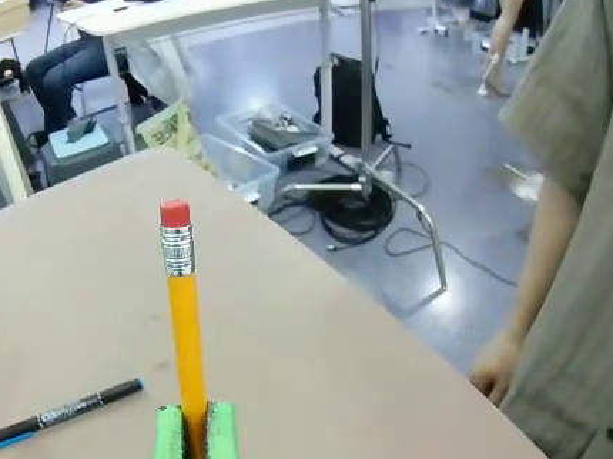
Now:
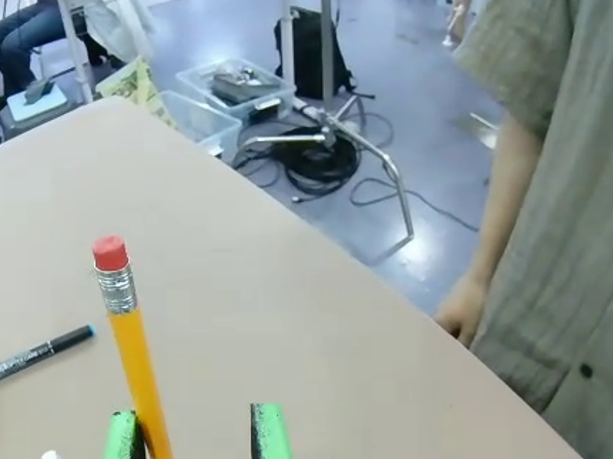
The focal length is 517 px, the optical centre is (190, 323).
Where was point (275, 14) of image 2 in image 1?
[315, 61]
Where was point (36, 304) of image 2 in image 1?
[84, 354]
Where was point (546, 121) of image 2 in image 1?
[585, 187]
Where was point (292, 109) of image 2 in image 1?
[330, 156]
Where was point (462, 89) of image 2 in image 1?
[496, 138]
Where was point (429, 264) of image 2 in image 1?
[462, 316]
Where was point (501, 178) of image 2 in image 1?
[538, 243]
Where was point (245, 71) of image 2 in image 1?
[284, 118]
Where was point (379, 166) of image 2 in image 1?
[414, 216]
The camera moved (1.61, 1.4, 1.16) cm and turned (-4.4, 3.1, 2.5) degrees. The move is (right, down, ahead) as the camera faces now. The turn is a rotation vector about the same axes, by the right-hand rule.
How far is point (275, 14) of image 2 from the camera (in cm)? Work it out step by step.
Same point in image 1: (315, 61)
Lens distortion: too large to triangulate
Depth by eye: about 309.5 cm
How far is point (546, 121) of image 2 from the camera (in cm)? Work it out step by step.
Same point in image 1: (585, 187)
Lens distortion: too large to triangulate
Depth by eye: about 36.9 cm
